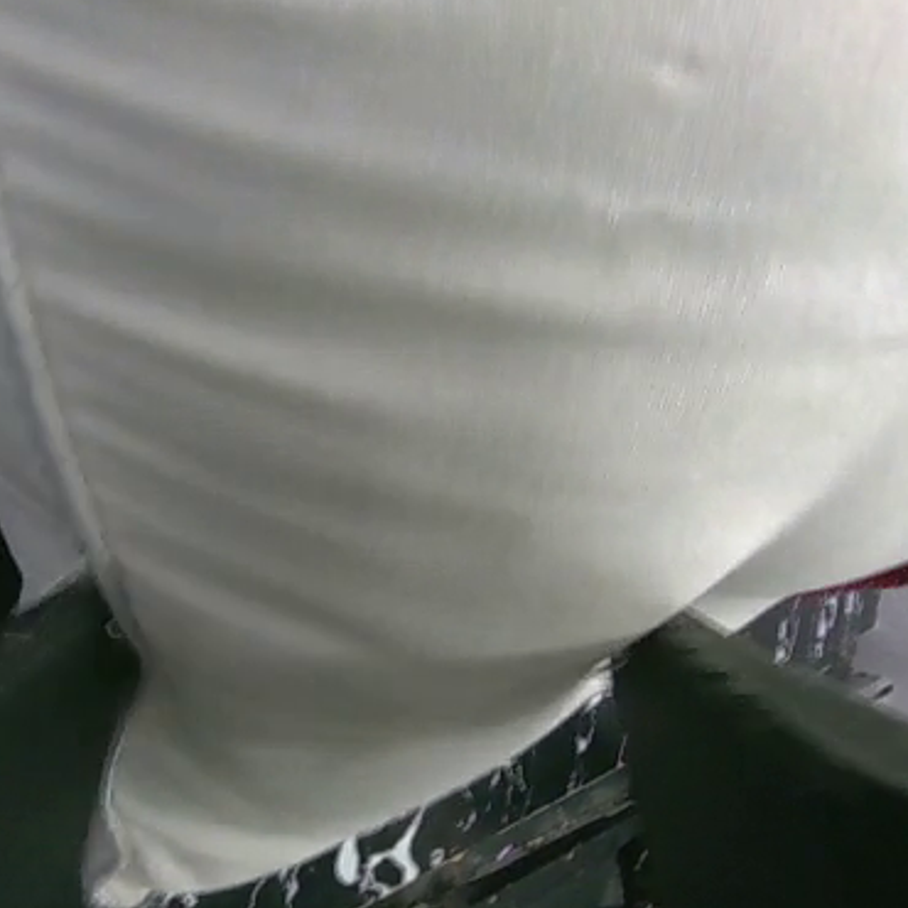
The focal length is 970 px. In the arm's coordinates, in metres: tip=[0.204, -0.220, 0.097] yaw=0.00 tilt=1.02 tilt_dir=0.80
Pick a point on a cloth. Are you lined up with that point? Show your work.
Cloth: pixel (450, 285)
Spot straight below the gripper: (363, 600)
Offset right in the image ~ -0.032 m (as if seen from straight overhead; perspective puts the point's pixel right of the landing spot)
Offset up in the image ~ 0.049 m
Image right, in the arm's axes = (cos(yaw), sin(yaw)) = (cos(0.00), sin(0.00)) = (1.000, 0.000)
Image up, in the arm's axes = (-sin(yaw), cos(yaw)) = (0.000, 1.000)
Move = offset right * image right + offset up * image up = -0.032 * (1.000, 0.000) + 0.049 * (0.000, 1.000) = (-0.032, 0.049) m
New position = tip + move = (0.204, -0.220) + (-0.032, 0.049) = (0.172, -0.171) m
Distance to move = sqrt((-0.032)**2 + 0.049**2) = 0.059 m
Lined up (within 0.02 m)? 0.059 >= 0.02, so no
